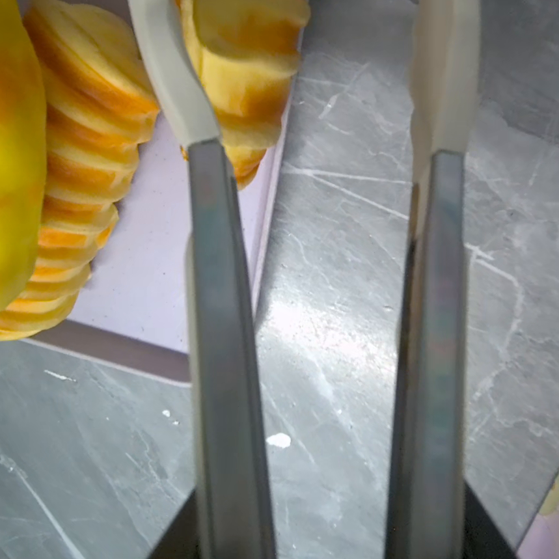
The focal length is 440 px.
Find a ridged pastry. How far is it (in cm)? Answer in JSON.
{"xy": [102, 105], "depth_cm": 15.6}
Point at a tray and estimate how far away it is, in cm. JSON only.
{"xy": [124, 327], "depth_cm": 22.3}
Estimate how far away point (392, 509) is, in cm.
7.1
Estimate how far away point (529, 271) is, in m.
0.19
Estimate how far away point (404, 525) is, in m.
0.07
